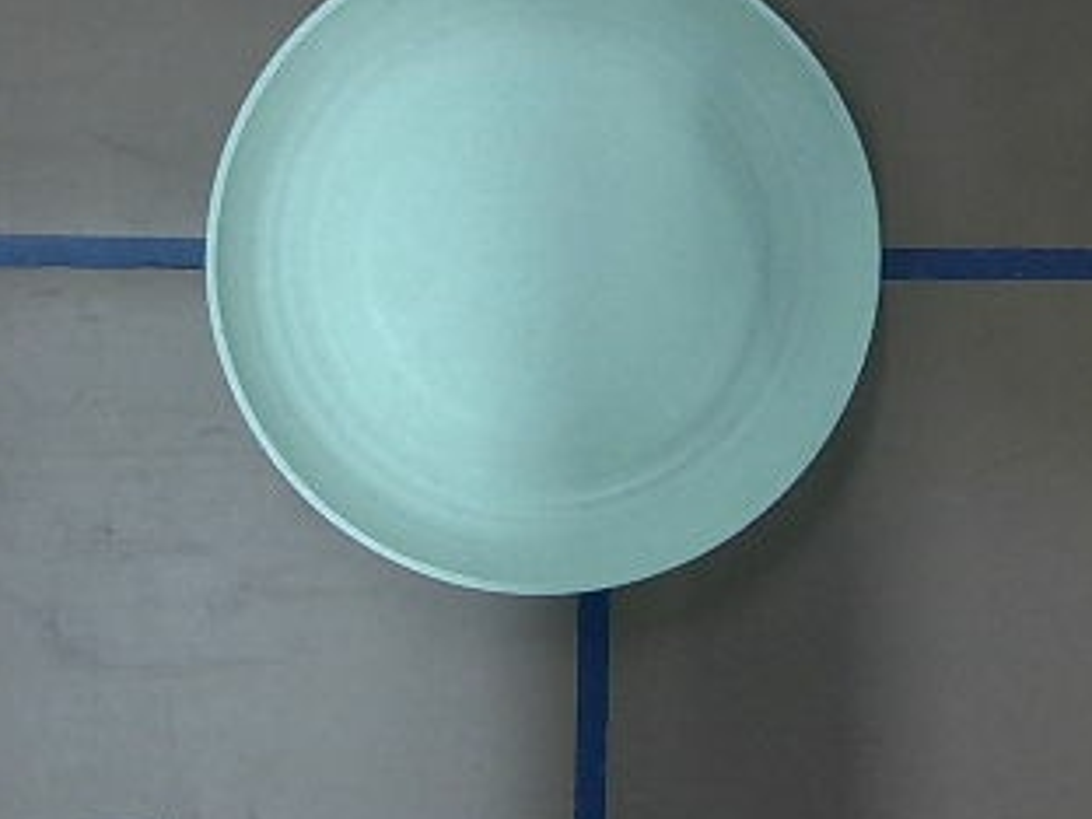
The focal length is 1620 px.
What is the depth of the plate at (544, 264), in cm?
48.3
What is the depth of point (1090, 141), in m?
0.51
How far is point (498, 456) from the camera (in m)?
0.51
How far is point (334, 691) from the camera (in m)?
0.51
